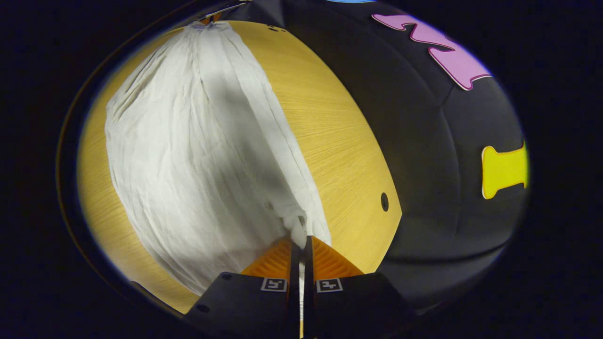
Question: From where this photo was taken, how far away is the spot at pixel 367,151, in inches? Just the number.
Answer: 14.8

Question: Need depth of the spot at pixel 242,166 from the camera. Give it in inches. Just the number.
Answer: 5.5

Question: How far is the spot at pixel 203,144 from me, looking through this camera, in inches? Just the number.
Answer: 4.7

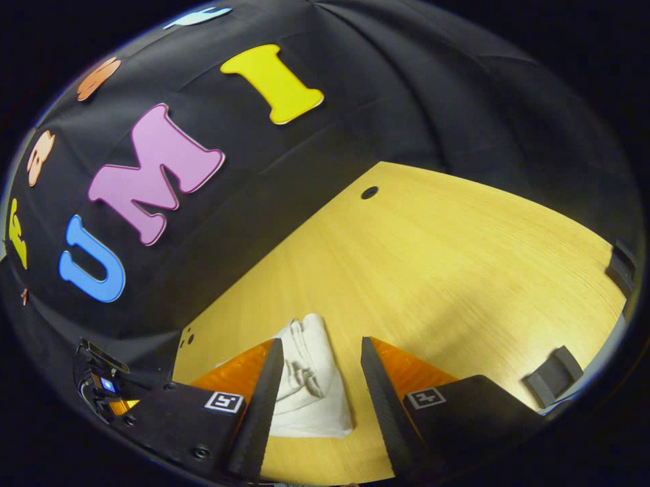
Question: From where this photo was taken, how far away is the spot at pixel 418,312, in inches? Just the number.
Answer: 9.6

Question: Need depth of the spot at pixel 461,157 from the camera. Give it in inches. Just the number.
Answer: 19.7

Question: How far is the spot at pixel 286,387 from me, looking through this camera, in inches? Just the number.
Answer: 9.2

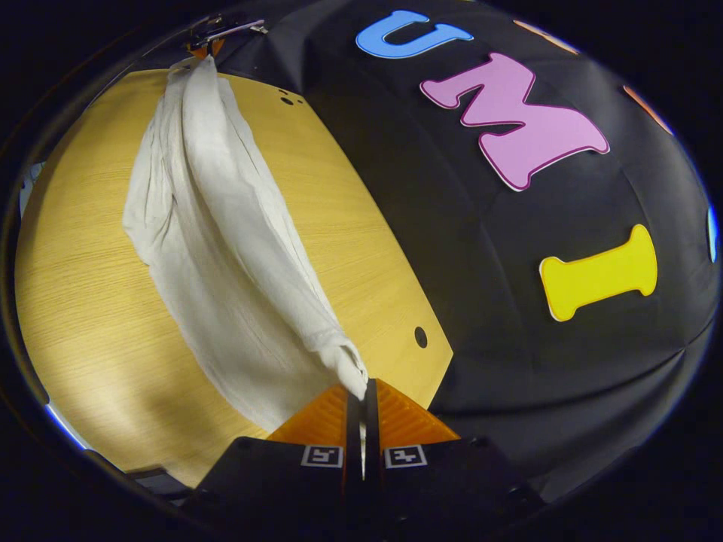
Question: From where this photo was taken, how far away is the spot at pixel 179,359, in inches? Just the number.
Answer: 6.5

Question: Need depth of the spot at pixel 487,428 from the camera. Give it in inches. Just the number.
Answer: 17.9

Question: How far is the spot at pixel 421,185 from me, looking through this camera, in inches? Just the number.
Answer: 21.2

